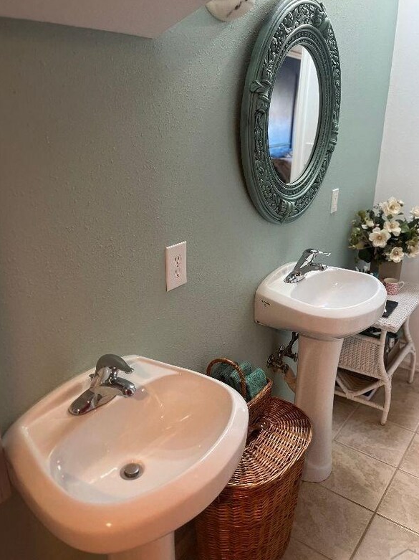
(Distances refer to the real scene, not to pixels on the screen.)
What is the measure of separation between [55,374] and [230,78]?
0.94 m

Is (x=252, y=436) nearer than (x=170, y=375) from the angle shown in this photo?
No

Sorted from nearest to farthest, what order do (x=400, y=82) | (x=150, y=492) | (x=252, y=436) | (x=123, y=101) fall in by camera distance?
1. (x=150, y=492)
2. (x=123, y=101)
3. (x=252, y=436)
4. (x=400, y=82)

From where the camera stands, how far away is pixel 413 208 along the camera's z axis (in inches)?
92.8

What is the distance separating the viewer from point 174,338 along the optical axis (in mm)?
1327

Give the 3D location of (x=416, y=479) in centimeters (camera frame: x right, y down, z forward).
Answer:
(85, 81, 187)

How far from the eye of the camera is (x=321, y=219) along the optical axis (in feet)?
6.68

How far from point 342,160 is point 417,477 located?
140 centimetres

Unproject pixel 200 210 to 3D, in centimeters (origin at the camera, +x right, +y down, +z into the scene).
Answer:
(-3, -20, 130)

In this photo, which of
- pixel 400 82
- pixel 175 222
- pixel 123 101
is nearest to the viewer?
pixel 123 101

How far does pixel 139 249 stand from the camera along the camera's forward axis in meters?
1.13

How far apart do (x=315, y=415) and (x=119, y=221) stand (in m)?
1.18

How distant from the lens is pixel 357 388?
221cm

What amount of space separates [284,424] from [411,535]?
2.08 feet

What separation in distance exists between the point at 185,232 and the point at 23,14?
651 millimetres

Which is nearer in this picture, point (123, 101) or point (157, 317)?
point (123, 101)

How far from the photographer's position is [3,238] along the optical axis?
0.83m

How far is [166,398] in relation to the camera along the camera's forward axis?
110 cm

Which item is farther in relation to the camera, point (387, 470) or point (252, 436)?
point (387, 470)

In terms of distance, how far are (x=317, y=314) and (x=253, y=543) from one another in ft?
2.38

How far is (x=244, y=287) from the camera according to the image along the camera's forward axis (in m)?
1.60

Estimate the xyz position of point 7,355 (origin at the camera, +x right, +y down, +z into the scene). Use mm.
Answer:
(-399, 148, 889)

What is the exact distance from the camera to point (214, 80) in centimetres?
124
